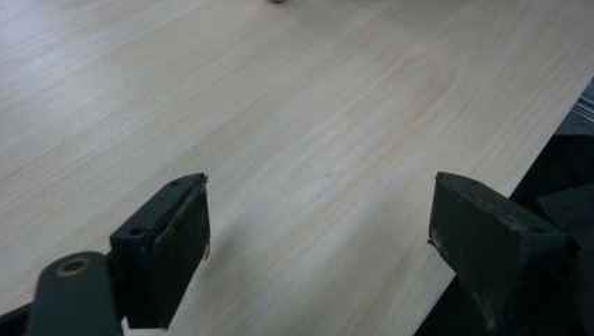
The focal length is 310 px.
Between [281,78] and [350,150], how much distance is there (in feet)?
0.174

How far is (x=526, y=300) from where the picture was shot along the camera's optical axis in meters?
0.062

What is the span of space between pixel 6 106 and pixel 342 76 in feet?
0.530

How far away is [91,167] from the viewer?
0.420 ft

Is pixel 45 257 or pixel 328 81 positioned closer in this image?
pixel 45 257

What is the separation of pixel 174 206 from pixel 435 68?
0.149 m

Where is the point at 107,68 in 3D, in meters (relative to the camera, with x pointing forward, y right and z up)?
(0.157, -0.097, 0.051)

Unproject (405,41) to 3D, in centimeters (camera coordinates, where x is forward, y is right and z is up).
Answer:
(17.1, 6.1, 7.1)

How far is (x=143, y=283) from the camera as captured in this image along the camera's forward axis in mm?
62

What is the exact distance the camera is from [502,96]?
0.153 metres

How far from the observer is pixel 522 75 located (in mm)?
161

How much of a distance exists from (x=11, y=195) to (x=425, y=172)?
169 millimetres

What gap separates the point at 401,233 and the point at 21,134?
169 mm

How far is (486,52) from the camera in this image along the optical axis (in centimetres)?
16.9

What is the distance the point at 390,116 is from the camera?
0.145m

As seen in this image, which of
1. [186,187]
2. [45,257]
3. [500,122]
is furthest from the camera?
[500,122]

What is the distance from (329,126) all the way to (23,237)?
0.421ft

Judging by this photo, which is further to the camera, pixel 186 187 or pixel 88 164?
pixel 88 164

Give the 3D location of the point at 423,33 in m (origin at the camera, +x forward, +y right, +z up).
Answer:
(0.175, 0.073, 0.077)

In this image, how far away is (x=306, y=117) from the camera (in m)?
0.143

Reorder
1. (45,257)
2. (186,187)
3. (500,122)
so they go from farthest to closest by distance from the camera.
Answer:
1. (500,122)
2. (45,257)
3. (186,187)

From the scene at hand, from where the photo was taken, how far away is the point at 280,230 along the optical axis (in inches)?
4.59
